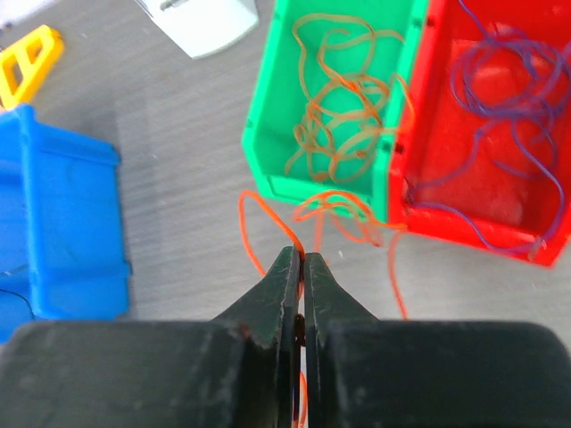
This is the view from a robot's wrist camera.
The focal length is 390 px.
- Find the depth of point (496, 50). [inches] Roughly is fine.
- Looks like 12 inches.
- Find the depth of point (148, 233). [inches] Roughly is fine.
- Looks like 18 inches.
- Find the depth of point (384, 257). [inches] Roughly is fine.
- Looks like 13 inches.
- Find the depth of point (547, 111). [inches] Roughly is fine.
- Looks like 11 inches.
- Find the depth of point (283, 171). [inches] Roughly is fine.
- Looks like 14 inches.
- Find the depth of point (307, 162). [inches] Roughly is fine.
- Looks like 15 inches.
